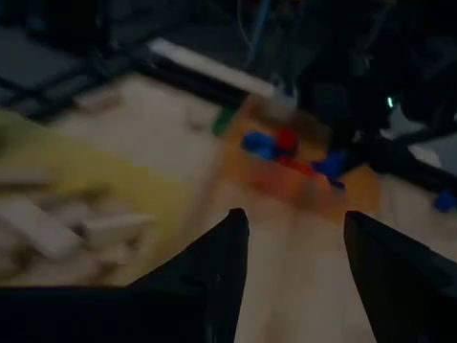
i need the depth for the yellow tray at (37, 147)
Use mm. About 367 mm.
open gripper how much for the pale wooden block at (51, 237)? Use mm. About 27 mm.
